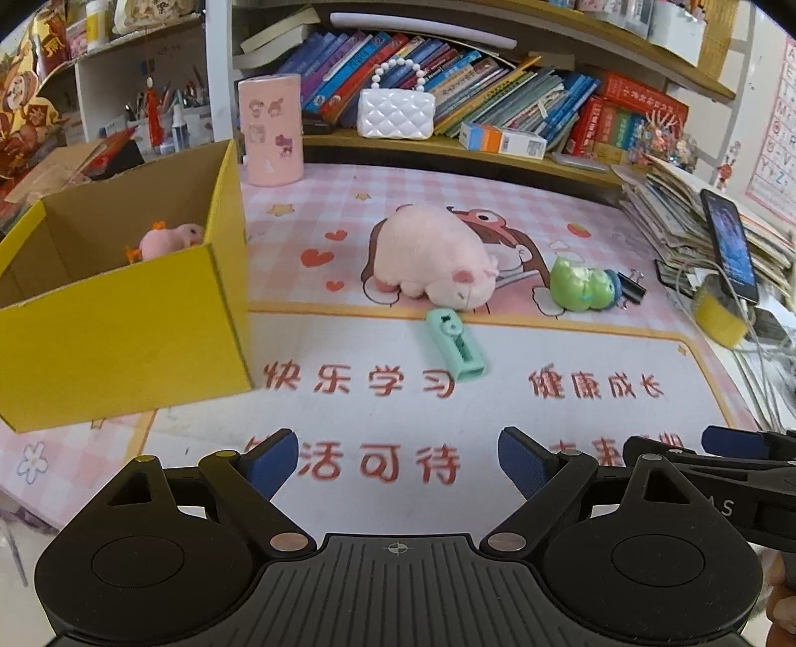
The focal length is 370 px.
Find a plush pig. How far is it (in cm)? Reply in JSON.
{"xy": [436, 257], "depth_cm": 28.0}
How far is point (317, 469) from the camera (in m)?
0.211
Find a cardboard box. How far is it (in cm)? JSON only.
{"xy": [125, 319], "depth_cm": 16.2}
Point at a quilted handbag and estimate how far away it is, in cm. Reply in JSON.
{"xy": [397, 112], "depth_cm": 51.6}
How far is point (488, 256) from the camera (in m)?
0.291
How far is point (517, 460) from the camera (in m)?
0.120
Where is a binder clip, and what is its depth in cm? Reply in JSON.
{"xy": [631, 289], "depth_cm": 35.7}
